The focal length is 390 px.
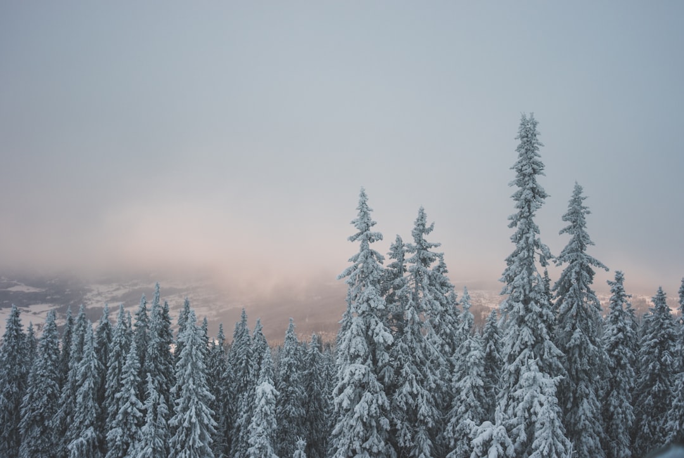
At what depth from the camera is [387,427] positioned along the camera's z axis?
22.1 metres

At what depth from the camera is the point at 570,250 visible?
24984 mm

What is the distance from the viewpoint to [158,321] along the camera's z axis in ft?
133

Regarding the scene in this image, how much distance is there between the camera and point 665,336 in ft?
107

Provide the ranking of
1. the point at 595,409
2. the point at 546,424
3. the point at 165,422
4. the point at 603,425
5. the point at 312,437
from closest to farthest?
1. the point at 546,424
2. the point at 595,409
3. the point at 603,425
4. the point at 165,422
5. the point at 312,437

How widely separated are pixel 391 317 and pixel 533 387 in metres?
9.72

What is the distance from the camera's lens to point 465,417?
2347 centimetres

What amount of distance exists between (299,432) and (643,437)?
3210 cm

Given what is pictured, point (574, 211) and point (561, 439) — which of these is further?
point (574, 211)

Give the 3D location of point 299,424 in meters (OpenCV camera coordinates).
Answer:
(-4.80, 21.92, 43.47)

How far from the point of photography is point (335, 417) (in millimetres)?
39906

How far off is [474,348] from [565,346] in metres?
5.61

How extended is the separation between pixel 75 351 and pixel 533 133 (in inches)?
1970

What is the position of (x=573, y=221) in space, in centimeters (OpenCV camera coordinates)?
(1493, -51, 2498)

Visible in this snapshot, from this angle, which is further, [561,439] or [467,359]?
[467,359]

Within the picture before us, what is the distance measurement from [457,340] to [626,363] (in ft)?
40.9

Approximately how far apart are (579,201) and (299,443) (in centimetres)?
2304

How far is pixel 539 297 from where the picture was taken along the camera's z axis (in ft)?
71.5

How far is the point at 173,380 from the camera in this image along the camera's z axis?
42.7m

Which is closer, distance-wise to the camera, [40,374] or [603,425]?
[603,425]

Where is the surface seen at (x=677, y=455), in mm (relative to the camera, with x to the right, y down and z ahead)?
(2331, 1570, 2693)

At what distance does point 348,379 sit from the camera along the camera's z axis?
22.5 m

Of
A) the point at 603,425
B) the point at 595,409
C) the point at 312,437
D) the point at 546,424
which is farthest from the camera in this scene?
the point at 312,437
